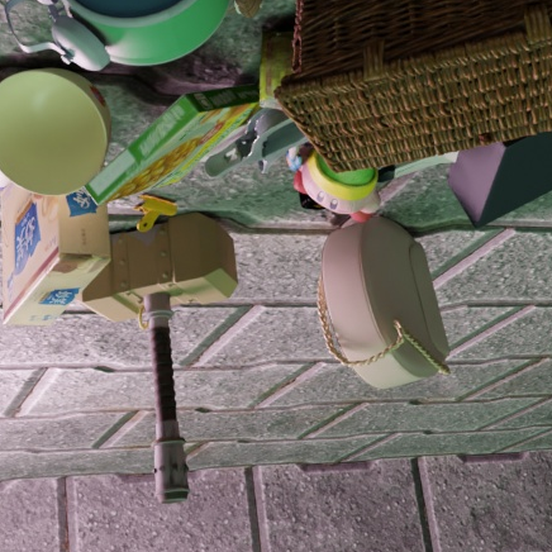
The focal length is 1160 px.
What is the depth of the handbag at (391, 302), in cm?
148.2
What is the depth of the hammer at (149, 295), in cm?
139.9
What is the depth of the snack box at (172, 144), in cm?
107.2
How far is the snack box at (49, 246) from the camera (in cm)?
118.9
